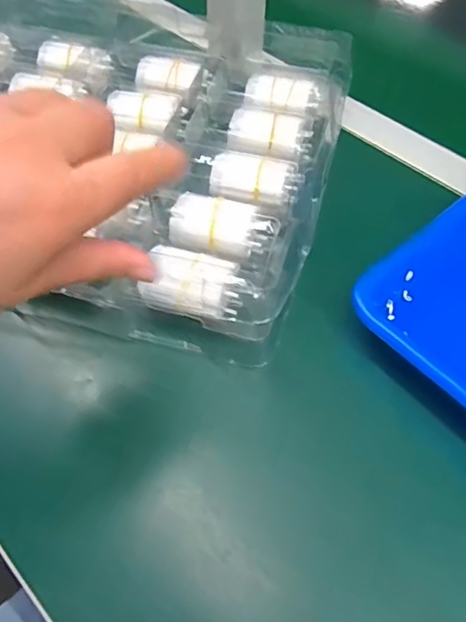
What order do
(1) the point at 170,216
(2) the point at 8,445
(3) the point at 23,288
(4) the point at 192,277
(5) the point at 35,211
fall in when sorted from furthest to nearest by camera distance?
(2) the point at 8,445
(1) the point at 170,216
(4) the point at 192,277
(3) the point at 23,288
(5) the point at 35,211

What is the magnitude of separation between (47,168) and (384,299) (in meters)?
0.241

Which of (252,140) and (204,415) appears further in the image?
(204,415)

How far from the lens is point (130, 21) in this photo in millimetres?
479

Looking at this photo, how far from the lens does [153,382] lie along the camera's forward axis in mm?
476

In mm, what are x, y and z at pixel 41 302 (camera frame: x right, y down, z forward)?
(-131, -6, 369)

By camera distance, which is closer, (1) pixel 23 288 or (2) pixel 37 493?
(1) pixel 23 288

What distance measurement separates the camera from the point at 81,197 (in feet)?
0.652

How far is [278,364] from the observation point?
498 millimetres

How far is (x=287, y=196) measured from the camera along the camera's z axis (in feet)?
1.289

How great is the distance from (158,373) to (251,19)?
0.341 meters

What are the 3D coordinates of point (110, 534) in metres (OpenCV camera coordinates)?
(-0.103, 0.187, 0.458)

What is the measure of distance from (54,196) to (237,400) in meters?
0.337

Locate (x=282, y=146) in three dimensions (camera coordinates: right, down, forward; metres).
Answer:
(0.039, -0.129, 0.419)

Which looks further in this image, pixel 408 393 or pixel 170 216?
pixel 408 393

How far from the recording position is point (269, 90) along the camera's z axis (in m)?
0.451

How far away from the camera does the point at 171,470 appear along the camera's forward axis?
483 mm

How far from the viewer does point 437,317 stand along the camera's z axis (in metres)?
0.380

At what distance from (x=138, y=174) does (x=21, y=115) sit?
0.048 meters

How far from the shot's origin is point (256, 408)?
0.497 metres

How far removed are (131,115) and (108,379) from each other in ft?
0.716

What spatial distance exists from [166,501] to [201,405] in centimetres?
8.7

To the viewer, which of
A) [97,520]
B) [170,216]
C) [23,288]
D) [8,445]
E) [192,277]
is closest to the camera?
[23,288]
